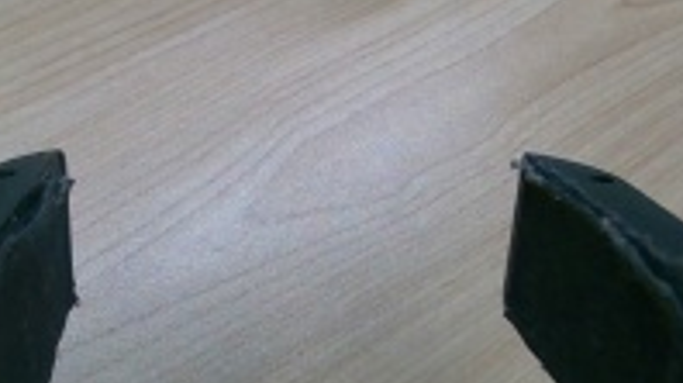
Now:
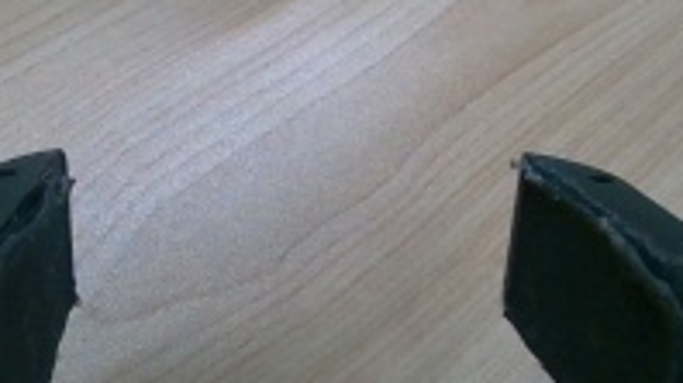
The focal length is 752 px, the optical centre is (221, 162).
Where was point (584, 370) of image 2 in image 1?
on the gripper
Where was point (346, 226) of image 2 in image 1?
[455, 168]
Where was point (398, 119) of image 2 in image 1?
[500, 92]
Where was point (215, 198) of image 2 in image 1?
[349, 140]
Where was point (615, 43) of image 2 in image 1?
out of view
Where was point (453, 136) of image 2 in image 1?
[546, 108]
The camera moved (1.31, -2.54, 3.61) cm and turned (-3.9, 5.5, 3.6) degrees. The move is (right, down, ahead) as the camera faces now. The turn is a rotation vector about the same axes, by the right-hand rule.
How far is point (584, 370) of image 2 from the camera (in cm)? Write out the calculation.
Match in image 1: it moves with the camera, so can't triangulate
Estimated depth ≈ 8.2 cm
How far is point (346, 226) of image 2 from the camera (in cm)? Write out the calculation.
Match in image 1: (455, 168)
Lens distortion: small
Corrected for the turn = (455, 168) rotated by (3.9, -5.5, -3.6) degrees = (377, 105)
Disparity in y = 105 - 226 = -121 px
Pixels from centre = 105 - 162 = -57 px
Depth = (focal length * move down - pixels from centre * move ahead) / disparity = (752 * (-2.54) - (-57) * 3.61) / (-121) = (-1910.08 - (-205.77)) / (-121) = -1704.31 / (-121) = 14.1 cm
